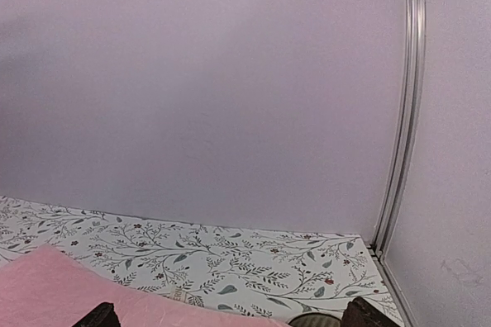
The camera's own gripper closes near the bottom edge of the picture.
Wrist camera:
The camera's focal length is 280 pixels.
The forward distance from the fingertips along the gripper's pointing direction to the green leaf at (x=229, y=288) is 24.6 cm.
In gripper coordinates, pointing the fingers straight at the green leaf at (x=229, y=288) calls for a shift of 0.2 cm right and 25.7 cm down.
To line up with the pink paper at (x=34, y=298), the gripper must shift left.
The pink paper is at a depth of 34.6 cm.
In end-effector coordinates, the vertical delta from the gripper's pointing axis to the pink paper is 23.7 cm down.
